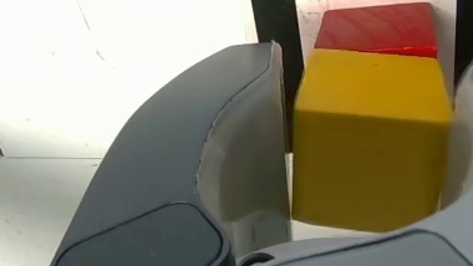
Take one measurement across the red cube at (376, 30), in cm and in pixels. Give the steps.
Physical size ≈ 4.1 cm
Opposite edges: (319, 30), (436, 30)
Size in the image = 436 - 319 = 117 px
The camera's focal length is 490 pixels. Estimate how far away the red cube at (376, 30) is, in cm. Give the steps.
Distance = focal length * physical size / size in the image = 490 * 4.1 / 117 = 17.2 cm
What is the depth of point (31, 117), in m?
0.255
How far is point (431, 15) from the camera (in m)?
0.188
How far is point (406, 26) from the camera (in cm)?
17.0
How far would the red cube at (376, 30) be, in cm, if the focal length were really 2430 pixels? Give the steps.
Distance = focal length * physical size / size in the image = 2430 * 4.1 / 117 = 85.2 cm
